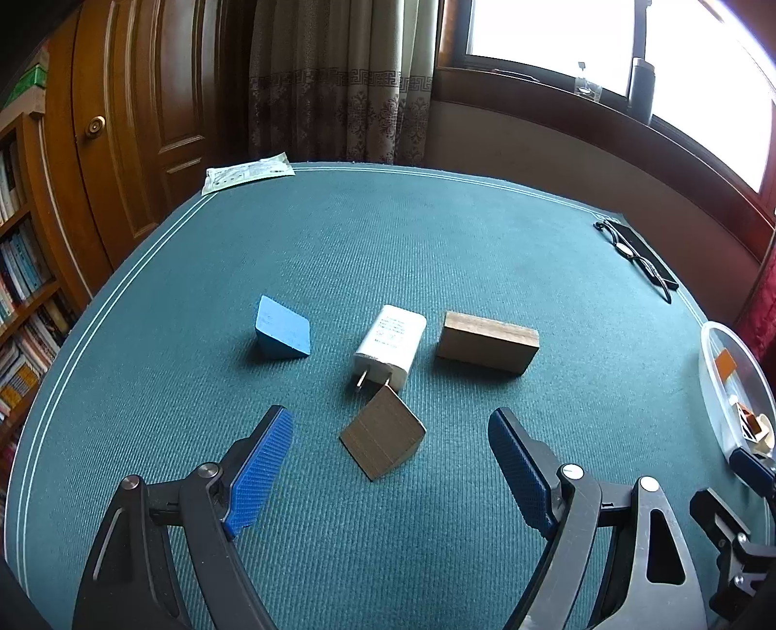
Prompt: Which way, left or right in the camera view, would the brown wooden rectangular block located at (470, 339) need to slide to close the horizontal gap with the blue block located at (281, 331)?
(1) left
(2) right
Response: 1

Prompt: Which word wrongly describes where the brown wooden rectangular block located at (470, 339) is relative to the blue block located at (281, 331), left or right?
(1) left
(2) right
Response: 1

